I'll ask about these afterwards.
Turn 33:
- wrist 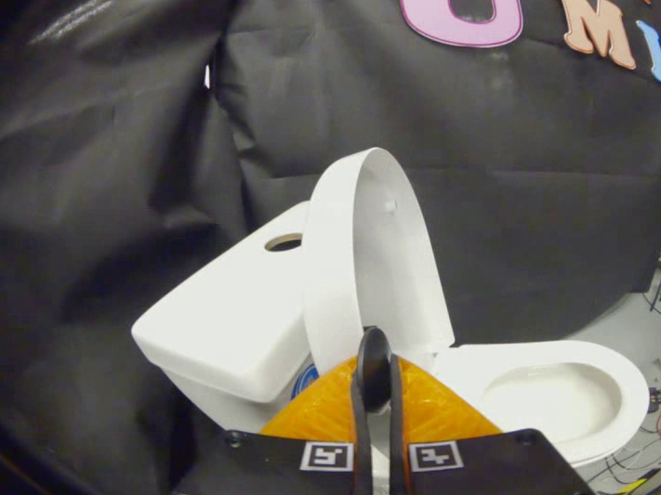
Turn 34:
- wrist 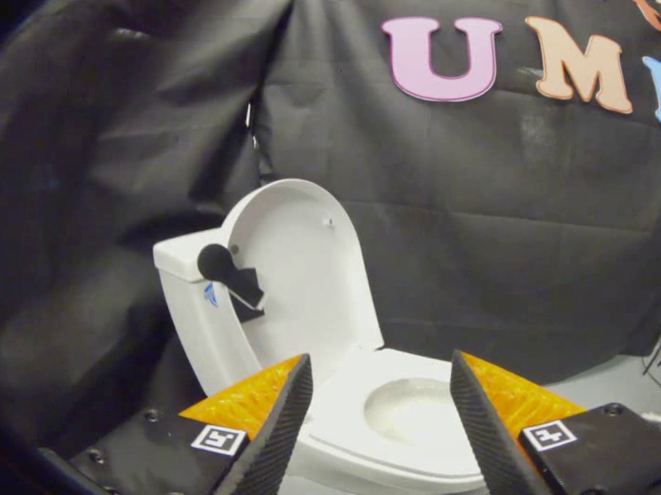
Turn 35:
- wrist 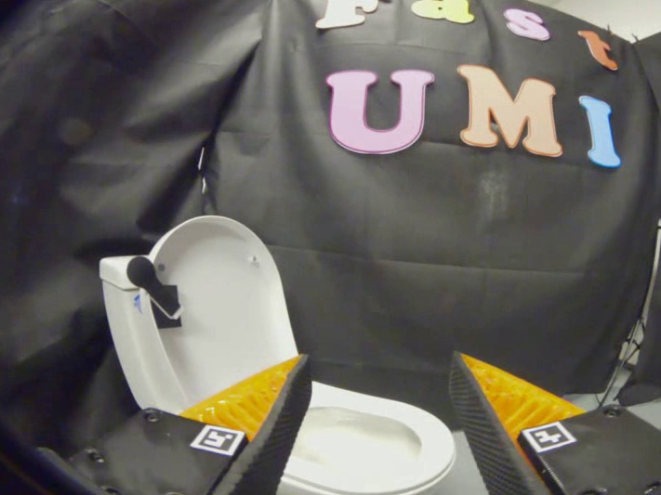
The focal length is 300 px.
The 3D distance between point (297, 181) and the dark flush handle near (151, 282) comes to 54.9cm.
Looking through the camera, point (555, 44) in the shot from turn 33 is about 37.9cm away.
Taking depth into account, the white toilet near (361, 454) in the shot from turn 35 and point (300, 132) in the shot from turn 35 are 91.8cm apart.
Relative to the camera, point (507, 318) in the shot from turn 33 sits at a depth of 72.4cm.
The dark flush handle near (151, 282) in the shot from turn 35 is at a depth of 37.5cm.
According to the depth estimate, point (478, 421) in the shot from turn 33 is 7.5cm from the camera.
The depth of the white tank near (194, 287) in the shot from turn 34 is 36.5cm.
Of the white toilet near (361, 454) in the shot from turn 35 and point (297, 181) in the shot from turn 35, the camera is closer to the white toilet near (361, 454) in the shot from turn 35.
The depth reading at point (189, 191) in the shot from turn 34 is 58.2cm.
